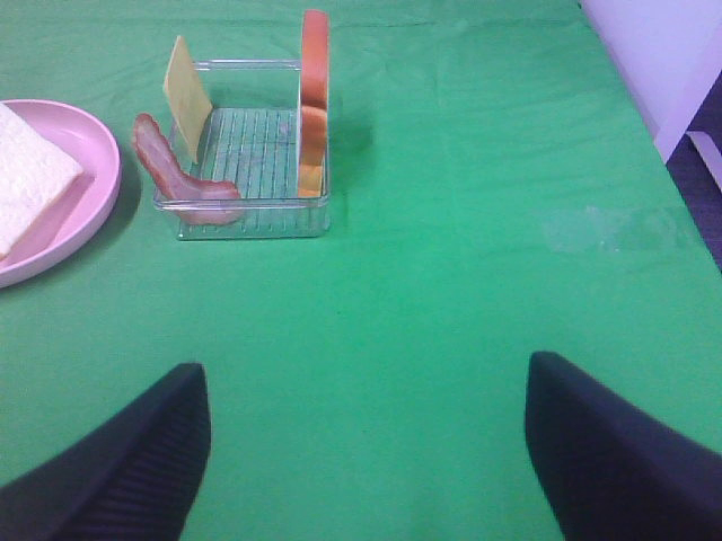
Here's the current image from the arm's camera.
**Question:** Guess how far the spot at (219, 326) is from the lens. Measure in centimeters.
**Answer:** 40 cm.

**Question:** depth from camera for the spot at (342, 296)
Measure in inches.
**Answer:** I'd estimate 17 in.

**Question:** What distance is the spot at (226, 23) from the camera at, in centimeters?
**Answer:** Close to 67 cm.

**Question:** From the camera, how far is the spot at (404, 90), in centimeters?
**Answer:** Somewhere near 59 cm.

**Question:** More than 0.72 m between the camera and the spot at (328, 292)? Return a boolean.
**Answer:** false

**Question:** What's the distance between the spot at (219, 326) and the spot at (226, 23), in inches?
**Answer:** About 16 in.

